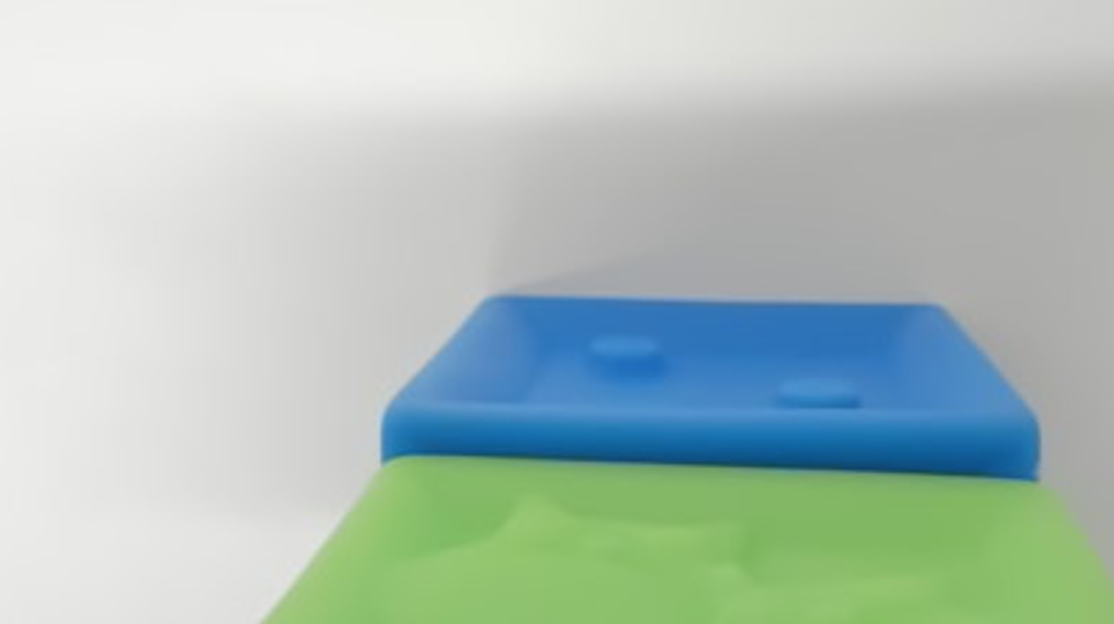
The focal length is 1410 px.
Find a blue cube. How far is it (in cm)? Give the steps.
Pixel: (611, 381)
Edges: (419, 374), (1015, 393)
Span in pixels = √((1015 − 419)² + (393 − 374)²) = 596 px
True span ≈ 5.2 cm
Depth = focal length × true span ÷ span in pixels = 1410 × 5.2 ÷ 596 = 12.3 cm
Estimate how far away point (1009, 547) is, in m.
0.10
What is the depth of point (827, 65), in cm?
15.5
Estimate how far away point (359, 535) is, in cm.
9.7
